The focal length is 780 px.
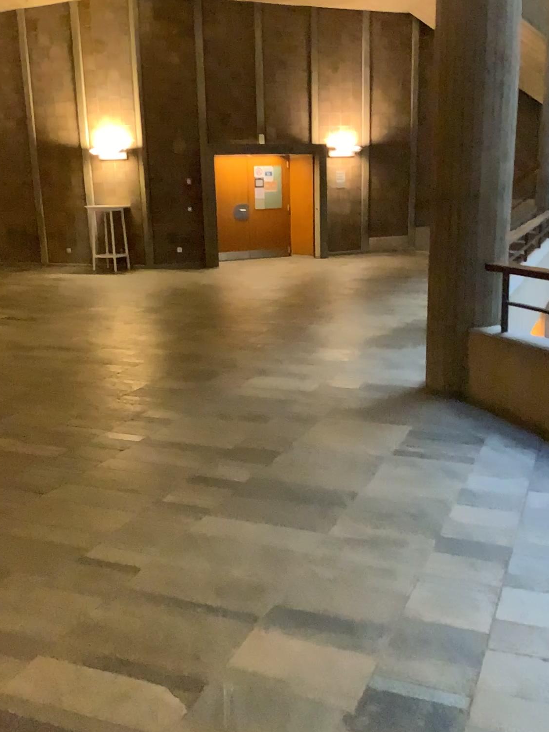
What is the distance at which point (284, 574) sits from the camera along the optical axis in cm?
306

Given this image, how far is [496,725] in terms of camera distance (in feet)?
7.17

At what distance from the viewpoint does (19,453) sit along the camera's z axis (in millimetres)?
4513

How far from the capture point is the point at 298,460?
4.31 metres

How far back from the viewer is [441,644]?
257 cm

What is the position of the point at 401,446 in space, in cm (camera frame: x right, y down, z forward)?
(73, 47, 450)

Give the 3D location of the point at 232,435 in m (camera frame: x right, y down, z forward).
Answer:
(-0.26, 0.42, 4.74)

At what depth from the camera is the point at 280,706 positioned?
2279 millimetres

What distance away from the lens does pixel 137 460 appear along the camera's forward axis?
4.37 metres

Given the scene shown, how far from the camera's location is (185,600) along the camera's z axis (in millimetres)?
2885

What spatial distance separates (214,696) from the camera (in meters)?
2.34

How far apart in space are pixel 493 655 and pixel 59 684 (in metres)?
1.37

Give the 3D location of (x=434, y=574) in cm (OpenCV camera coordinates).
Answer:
(62, 81, 303)

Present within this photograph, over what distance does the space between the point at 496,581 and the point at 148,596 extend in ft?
4.33

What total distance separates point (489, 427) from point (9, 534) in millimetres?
2888
